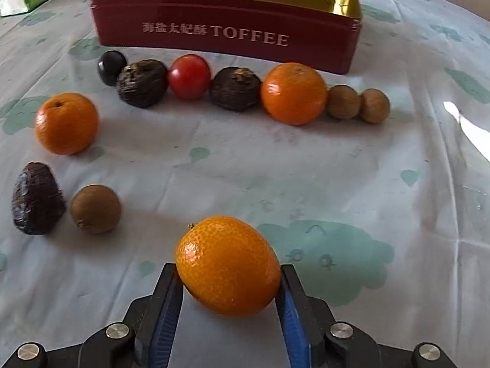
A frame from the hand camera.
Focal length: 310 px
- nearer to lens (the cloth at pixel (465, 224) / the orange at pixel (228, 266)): The orange.
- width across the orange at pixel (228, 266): 1.5 inches.
